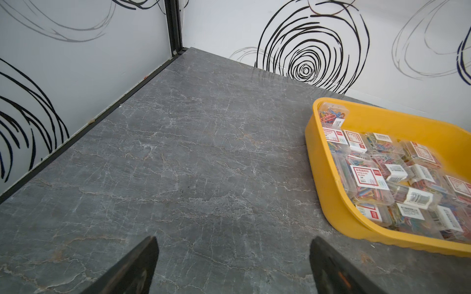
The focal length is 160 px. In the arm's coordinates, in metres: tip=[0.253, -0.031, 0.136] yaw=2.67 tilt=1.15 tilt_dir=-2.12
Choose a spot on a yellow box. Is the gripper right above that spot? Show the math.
Yellow box: pixel (339, 212)
Where the gripper would land: (214, 266)
Offset right in the image ≈ 0.156 m
Offset up in the image ≈ 0.054 m
Image right, in the arm's axes = (cos(yaw), sin(yaw)) = (cos(2.67), sin(2.67)) = (-0.891, 0.454)
Image up, in the arm's axes = (-sin(yaw), cos(yaw)) = (-0.454, -0.891)
Move = offset right * image right + offset up * image up = 0.156 * (-0.891, 0.454) + 0.054 * (-0.454, -0.891) = (-0.164, 0.023) m
Target = tip + move = (0.253, -0.031) + (-0.164, 0.023) = (0.089, -0.008) m
Distance to move = sqrt((-0.164)^2 + 0.023^2) = 0.166 m
Lined up (within 0.02 m)? 0.166 >= 0.02, so no
